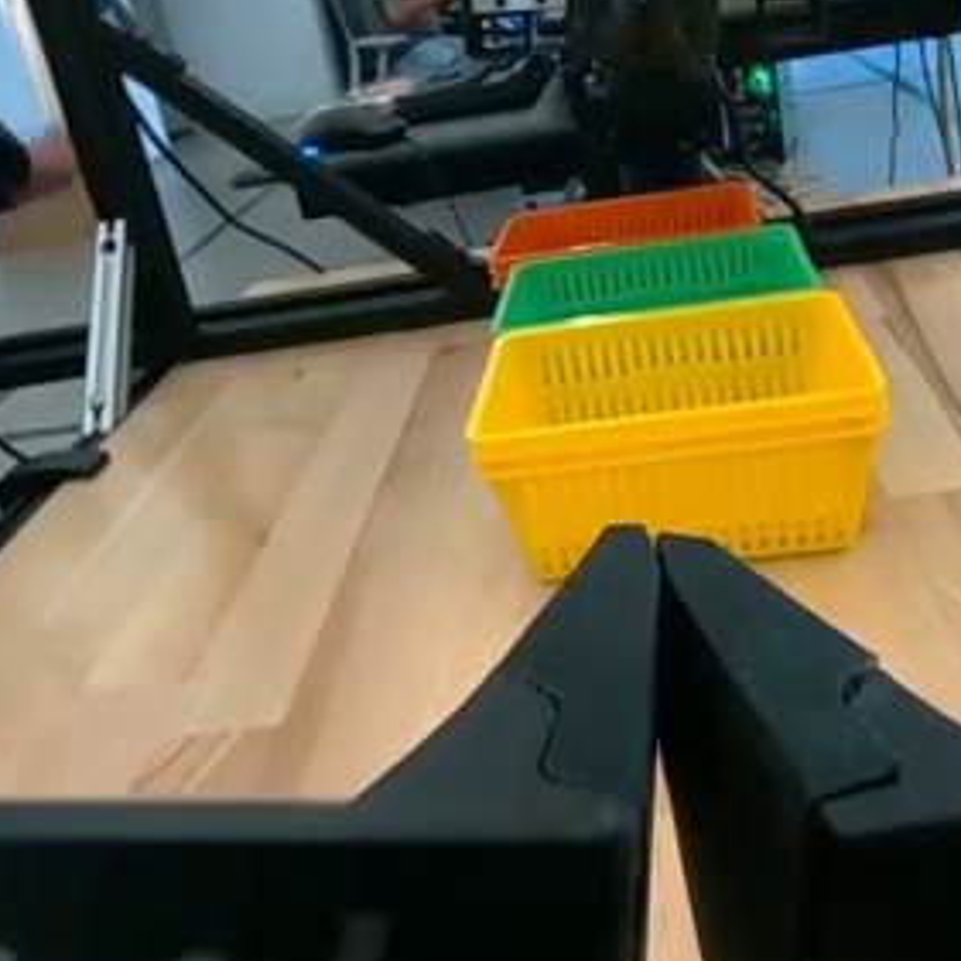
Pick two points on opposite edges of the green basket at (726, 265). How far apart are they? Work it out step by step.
True size ~ 15.1 cm
Opposite edges: (503, 298), (804, 254)
Size in the image = sqrt((804 - 503)**2 + (298 - 254)**2) = 304 px
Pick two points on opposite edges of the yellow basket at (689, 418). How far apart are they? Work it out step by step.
True size ~ 14.6 cm
Opposite edges: (475, 458), (886, 412)
Size in the image = sqrt((886 - 475)**2 + (458 - 412)**2) = 414 px
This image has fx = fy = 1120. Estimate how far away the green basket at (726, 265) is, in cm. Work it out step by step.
Depth = focal length * true size / size in the image = 1120 * 15.1 / 304 = 55.6 cm
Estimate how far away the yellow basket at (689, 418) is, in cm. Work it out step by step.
Depth = focal length * true size / size in the image = 1120 * 14.6 / 414 = 39.5 cm
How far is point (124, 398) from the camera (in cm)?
70.5
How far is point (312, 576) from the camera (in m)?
0.480
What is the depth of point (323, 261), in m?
0.885
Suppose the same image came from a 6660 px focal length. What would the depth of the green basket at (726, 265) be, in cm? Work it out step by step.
Depth = focal length * true size / size in the image = 6660 * 15.1 / 304 = 330.8 cm
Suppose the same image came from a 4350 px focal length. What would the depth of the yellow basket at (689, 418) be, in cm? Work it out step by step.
Depth = focal length * true size / size in the image = 4350 * 14.6 / 414 = 153.4 cm
